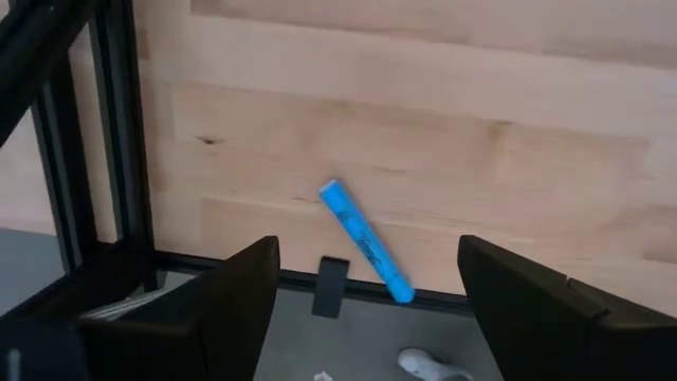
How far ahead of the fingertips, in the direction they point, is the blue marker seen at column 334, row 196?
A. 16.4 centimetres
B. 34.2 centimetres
A. 16.4 centimetres
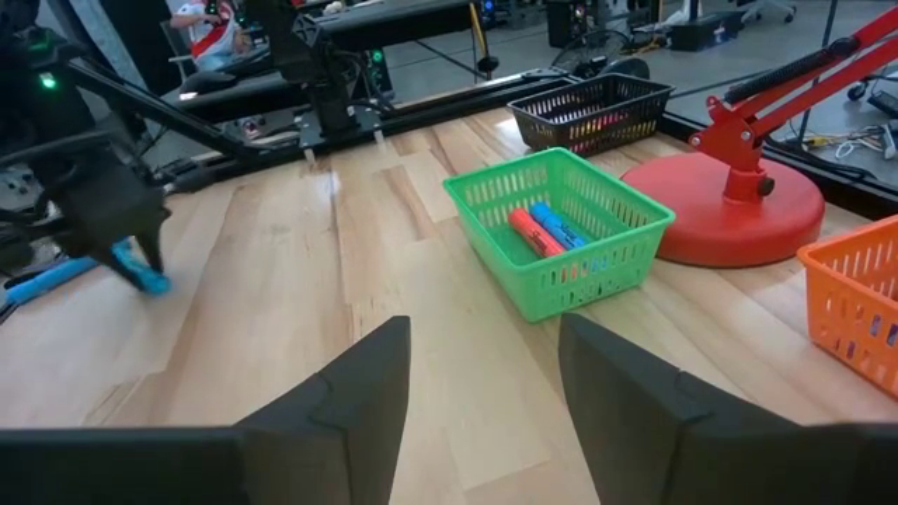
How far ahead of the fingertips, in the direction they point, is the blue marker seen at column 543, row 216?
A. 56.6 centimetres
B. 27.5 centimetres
B. 27.5 centimetres
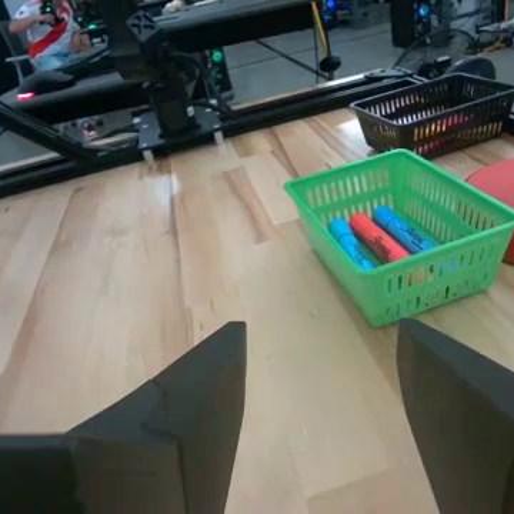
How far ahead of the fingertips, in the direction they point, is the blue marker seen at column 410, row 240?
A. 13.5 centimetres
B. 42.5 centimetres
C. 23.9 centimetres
C. 23.9 centimetres
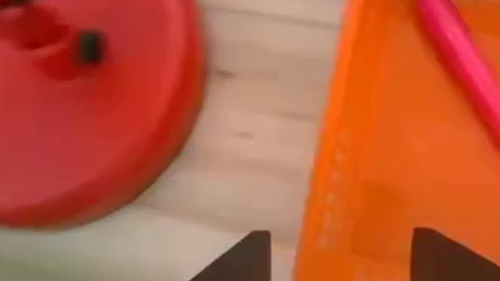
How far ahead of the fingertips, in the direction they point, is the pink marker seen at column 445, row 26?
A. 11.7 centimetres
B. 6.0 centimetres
A. 11.7 centimetres
